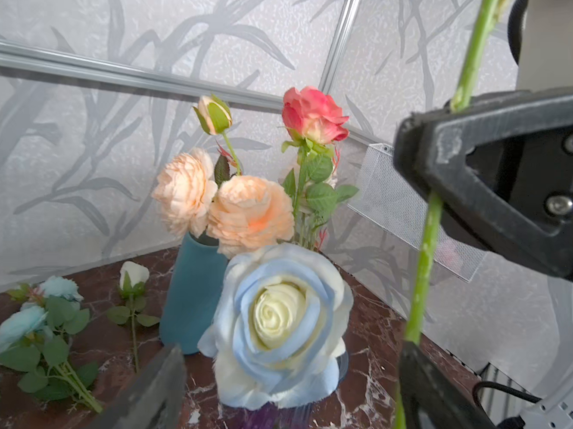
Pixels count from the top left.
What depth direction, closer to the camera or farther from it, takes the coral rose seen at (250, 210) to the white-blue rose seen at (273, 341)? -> Closer.
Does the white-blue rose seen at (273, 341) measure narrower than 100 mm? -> Yes.
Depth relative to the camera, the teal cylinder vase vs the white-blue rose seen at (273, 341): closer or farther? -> Farther.
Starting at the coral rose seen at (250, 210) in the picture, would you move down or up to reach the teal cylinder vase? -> Down.
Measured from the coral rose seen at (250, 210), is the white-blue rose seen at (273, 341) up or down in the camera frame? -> Down.
